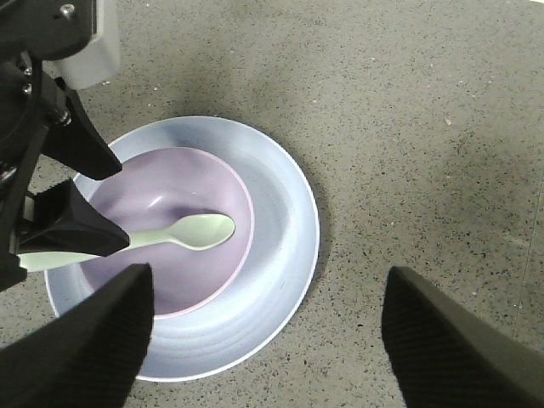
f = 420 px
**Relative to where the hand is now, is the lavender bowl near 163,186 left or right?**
left

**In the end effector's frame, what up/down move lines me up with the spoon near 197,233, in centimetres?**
8.6 centimetres down

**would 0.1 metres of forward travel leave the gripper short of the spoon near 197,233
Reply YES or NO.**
YES

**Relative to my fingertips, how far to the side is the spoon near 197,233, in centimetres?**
5.9 centimetres left

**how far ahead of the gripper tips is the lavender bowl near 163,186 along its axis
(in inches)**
around 9.5 inches

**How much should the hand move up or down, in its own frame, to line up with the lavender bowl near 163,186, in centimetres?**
5.8 centimetres down

